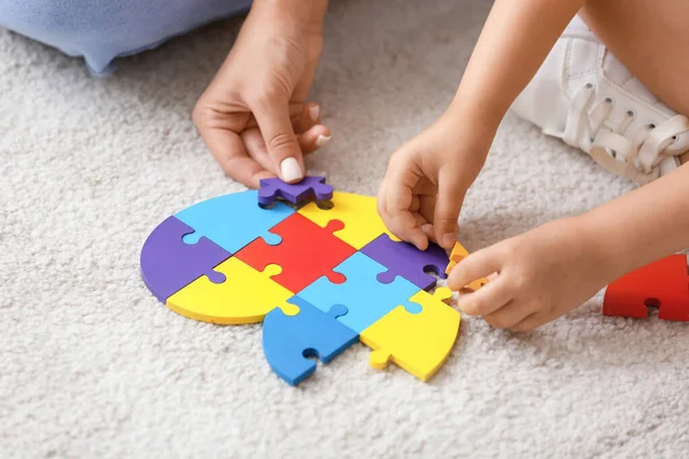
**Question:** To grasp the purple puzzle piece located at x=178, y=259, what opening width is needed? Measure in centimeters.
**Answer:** 7.0 centimeters

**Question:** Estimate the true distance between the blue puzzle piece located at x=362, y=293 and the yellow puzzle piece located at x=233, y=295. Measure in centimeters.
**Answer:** 9.8 centimeters

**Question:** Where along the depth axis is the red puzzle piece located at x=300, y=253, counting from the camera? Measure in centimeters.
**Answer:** 108.2 centimeters

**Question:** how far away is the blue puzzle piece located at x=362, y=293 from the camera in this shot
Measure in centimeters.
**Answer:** 104.6 centimeters

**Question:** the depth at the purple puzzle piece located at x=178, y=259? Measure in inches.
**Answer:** 42.1 inches

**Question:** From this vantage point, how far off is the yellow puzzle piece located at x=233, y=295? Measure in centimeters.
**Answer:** 104.2 centimeters

